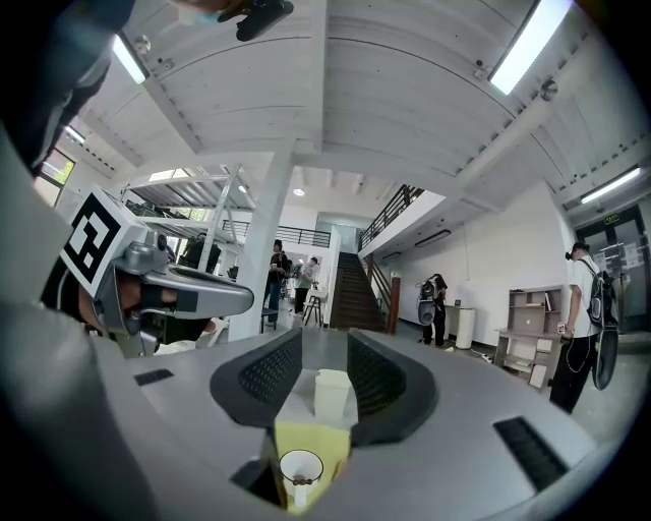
### How far do you reckon the point at <414, 180> is from the point at <204, 216>? (in m) Number only.
7.50

### What distance is the point at <251, 244> from the camera at? (in m) Number only.
1.39

### How far is the point at <327, 139> from me, looking through this camera? (in m) Number only.
1.67

### Depth reading at the point at <414, 180>? (in m) Number only.
1.79

### Which is the more distant of the point at <417, 222> and the point at <248, 128>?
point at <417, 222>

### Which of the point at <366, 130> and the point at <204, 216> is at the front, depth-wise?
point at <366, 130>

